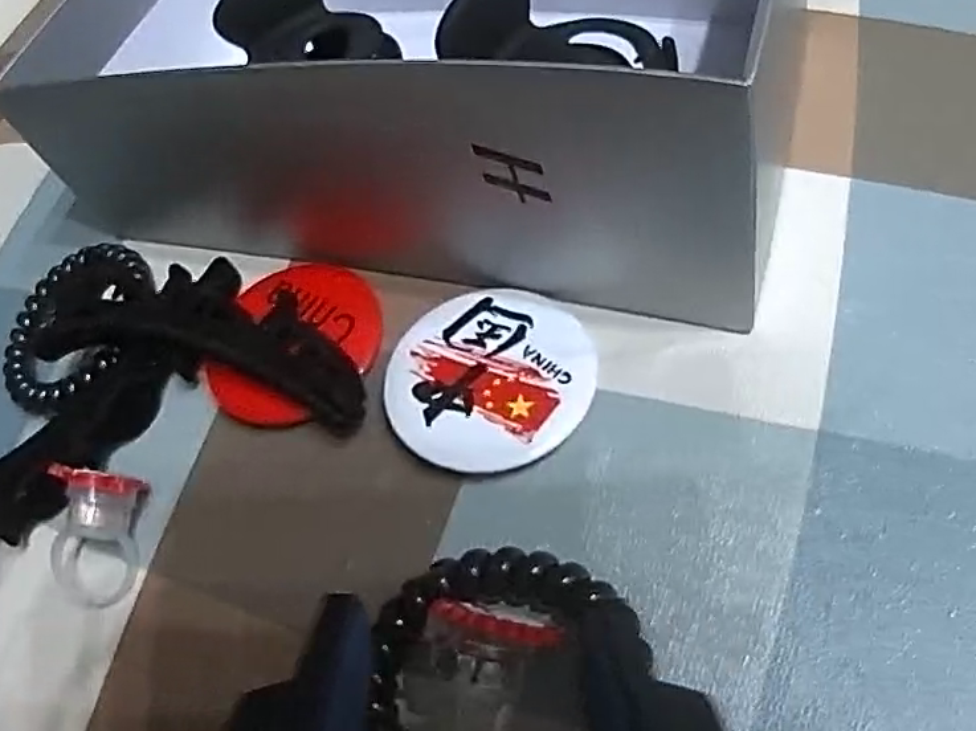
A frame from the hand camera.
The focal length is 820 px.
Q1. Test: the round badge at (489, 382) width greater than 8.9 centimeters? Answer yes or no.
A1. no

Q2. Is the round badge at (489, 382) nearer the camera than the box at (599, 184), or is it the reverse?
A2. the box

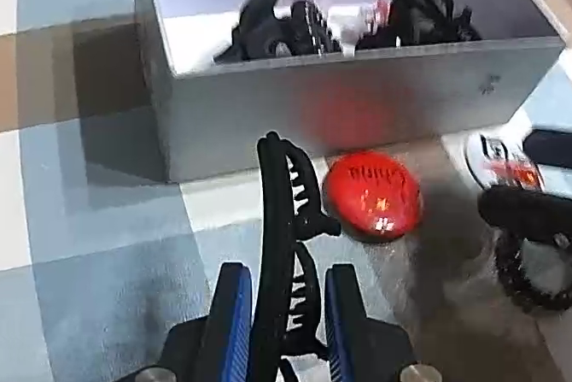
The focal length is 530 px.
Q3. Test: the red round badge width greater than 3 centimeters? Answer yes or no.
A3. yes

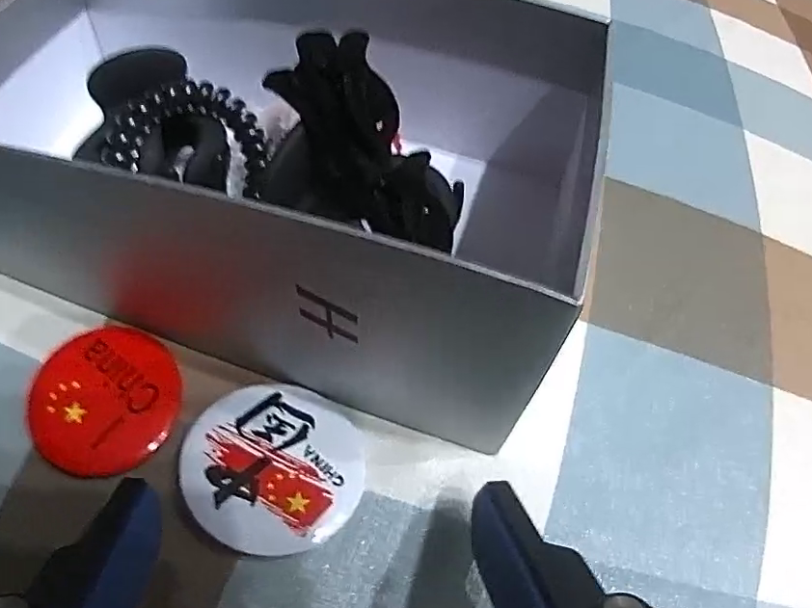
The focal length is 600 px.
Q4. Test: the round white badge at (272, 463) width greater than 2 centimeters? Answer yes or no.
A4. yes

